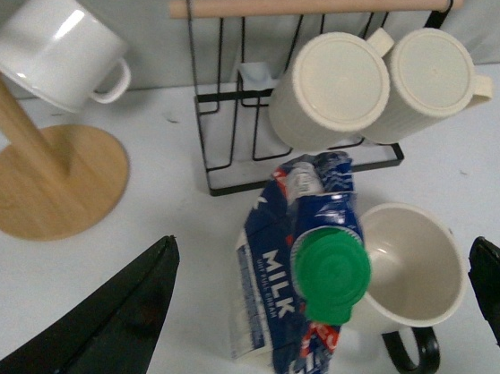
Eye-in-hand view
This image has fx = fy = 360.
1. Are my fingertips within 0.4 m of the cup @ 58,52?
yes
